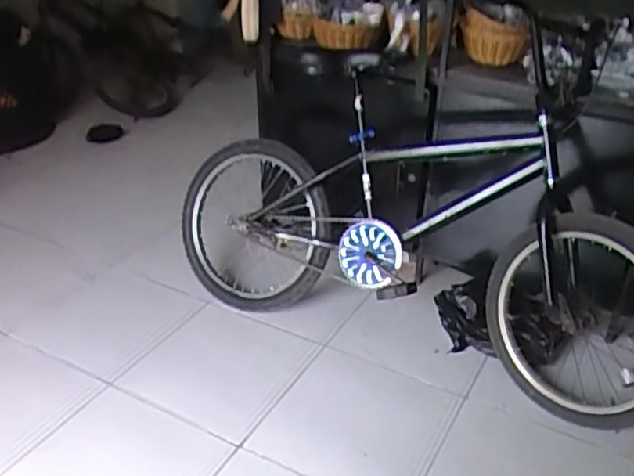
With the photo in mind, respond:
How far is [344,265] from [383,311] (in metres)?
0.212

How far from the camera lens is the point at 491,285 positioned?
5.177 feet

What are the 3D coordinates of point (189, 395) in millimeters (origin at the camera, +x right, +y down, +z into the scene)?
(-367, 455, 1789)

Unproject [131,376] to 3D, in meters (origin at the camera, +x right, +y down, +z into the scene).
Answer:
(-0.552, 0.415, 1.856)

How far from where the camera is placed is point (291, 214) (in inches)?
66.31

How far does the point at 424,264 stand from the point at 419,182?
30.2cm

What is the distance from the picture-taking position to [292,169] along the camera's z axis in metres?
1.623

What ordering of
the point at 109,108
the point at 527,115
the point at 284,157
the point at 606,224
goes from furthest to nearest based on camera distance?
the point at 109,108, the point at 284,157, the point at 527,115, the point at 606,224

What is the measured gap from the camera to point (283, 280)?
5.698ft

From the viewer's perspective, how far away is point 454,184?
1.687 meters

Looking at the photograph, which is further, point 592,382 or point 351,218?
point 351,218

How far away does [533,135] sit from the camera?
1.399m

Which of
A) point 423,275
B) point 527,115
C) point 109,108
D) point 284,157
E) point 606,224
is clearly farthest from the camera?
point 109,108

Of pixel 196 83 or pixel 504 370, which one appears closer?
pixel 504 370

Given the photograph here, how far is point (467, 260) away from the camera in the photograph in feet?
6.132

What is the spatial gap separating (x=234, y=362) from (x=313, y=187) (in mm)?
558

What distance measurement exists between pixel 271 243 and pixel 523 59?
0.795 metres

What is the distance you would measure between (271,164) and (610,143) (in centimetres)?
83.2

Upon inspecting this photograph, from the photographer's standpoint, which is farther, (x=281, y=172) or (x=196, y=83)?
(x=196, y=83)

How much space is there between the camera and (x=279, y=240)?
1723mm

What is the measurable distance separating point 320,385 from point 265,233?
438 millimetres

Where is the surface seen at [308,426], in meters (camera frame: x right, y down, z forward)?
(-0.022, 0.497, 1.625)

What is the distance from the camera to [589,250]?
53.11 inches
